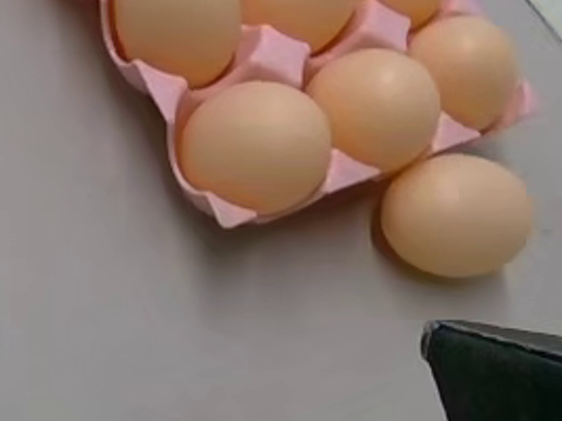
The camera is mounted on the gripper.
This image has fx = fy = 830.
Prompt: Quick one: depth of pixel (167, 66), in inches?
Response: about 10 in

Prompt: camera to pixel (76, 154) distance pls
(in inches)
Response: about 10 in

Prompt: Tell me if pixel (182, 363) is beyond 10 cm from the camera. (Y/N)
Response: Y

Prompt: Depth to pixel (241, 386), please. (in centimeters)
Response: about 22 cm

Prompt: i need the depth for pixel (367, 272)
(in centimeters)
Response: about 26 cm

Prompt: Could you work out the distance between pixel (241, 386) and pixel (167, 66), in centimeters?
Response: about 10 cm

